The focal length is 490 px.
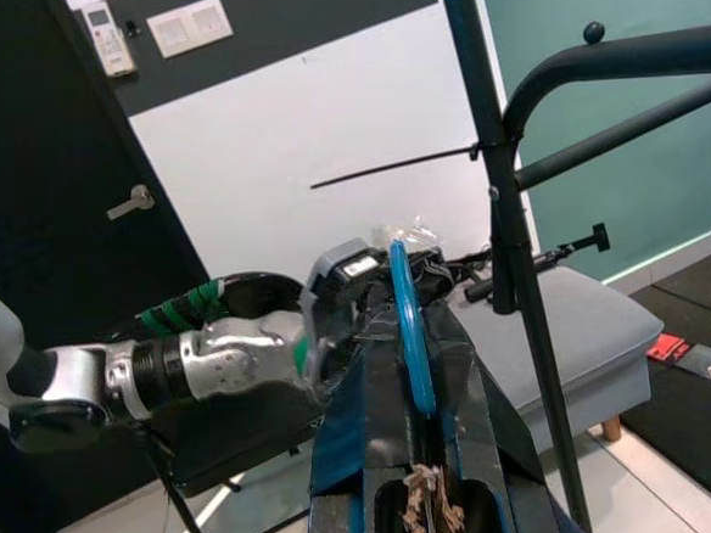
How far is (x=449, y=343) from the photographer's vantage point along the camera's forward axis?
0.08 m

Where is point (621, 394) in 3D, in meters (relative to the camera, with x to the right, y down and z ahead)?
(0.505, 0.244, 0.907)

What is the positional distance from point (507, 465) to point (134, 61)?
3.933ft

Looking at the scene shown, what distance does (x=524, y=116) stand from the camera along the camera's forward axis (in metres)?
0.32

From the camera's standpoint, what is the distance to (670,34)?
0.20 m

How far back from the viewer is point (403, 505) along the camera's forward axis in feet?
0.20

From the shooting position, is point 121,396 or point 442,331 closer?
point 442,331

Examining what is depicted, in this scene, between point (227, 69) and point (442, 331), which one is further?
point (227, 69)

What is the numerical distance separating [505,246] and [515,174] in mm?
52

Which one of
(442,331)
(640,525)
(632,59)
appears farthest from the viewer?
(640,525)

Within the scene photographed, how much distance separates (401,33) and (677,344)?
38.28 inches

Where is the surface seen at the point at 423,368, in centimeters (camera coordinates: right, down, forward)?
(1.0, 1.5, 7.1)

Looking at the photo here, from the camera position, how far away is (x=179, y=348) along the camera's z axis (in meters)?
0.39

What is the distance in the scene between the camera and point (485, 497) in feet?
0.20

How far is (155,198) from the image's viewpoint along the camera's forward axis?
1.14m

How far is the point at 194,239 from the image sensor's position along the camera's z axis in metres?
1.18

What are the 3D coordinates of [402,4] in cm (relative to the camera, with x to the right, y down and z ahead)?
(10.6, -59.1, 109.1)

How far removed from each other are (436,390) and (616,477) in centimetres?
108.0

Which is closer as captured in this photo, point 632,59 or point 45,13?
point 632,59

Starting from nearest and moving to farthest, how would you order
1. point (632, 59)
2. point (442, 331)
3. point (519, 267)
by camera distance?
point (442, 331) → point (632, 59) → point (519, 267)

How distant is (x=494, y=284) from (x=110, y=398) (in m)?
0.31

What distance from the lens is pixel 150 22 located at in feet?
3.40

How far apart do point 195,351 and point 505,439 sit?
359 mm
